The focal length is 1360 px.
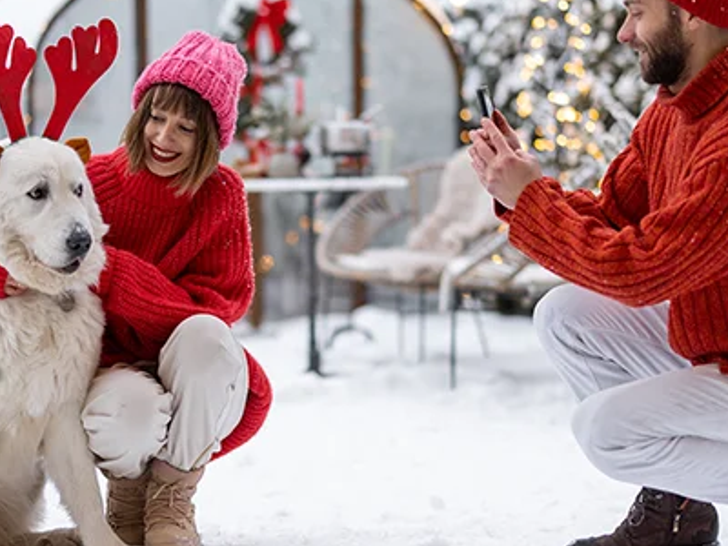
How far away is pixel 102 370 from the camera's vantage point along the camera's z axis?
3331 millimetres

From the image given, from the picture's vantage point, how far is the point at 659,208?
3.07 metres

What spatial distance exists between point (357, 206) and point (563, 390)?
6.15 feet

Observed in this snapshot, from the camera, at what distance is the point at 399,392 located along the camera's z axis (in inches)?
234

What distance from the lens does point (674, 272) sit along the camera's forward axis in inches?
114

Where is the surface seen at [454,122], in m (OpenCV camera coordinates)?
(0.57, -0.96, 8.74)

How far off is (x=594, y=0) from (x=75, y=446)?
5.68 meters

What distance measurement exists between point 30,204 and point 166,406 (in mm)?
607

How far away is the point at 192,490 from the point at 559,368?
0.96 metres

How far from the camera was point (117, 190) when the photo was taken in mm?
3435

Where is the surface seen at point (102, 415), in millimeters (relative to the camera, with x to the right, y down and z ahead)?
(-614, 336, 3182)

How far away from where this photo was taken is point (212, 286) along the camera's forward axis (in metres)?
3.44

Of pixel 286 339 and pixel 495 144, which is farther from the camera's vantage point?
pixel 286 339

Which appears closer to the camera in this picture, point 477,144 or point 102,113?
point 477,144

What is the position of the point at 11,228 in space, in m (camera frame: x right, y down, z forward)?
(-0.78, -0.10, 2.98)

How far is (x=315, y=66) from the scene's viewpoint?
27.2 ft

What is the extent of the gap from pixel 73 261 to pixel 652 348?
139cm

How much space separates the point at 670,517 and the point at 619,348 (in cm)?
41

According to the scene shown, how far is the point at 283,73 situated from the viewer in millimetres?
7719

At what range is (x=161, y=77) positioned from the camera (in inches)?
131

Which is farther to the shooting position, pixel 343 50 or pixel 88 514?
pixel 343 50
